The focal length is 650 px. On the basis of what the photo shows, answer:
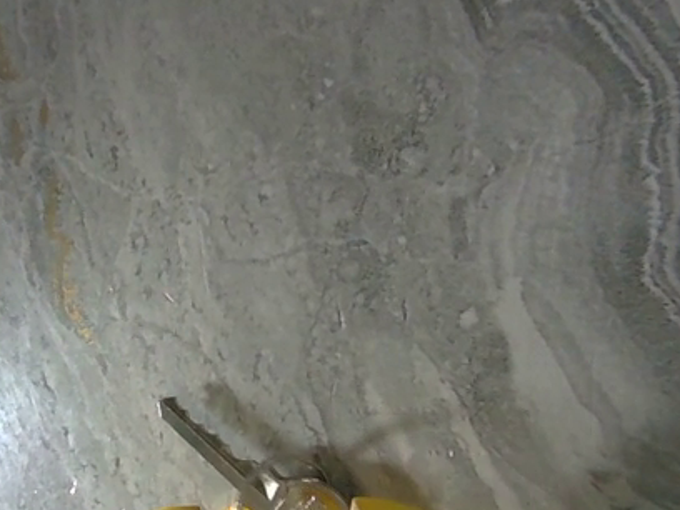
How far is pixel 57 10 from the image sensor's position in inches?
4.70

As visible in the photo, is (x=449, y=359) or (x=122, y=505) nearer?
(x=449, y=359)

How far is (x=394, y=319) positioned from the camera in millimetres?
100

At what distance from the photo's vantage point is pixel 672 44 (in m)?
0.084

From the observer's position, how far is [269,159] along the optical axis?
0.105 meters

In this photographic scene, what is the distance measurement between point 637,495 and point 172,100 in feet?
0.304

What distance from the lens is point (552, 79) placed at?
89mm

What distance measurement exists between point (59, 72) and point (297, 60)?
5.0cm

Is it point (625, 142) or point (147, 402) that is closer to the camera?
point (625, 142)

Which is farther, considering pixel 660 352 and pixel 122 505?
pixel 122 505

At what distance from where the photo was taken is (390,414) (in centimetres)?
10.1

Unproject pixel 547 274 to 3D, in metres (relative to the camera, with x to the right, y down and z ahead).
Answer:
(0.028, 0.003, 0.091)

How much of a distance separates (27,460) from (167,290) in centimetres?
5.5

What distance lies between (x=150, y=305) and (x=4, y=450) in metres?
0.055

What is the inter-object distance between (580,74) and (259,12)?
0.049 m

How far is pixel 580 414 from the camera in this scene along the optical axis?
0.091m

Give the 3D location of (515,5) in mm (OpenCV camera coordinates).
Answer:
(23, -33, 90)

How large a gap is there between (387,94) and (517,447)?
0.054 m

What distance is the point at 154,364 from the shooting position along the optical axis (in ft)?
0.384

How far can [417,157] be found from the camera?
9.6 centimetres

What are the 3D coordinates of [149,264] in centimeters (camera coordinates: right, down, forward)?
(-3.5, 0.2, 11.6)
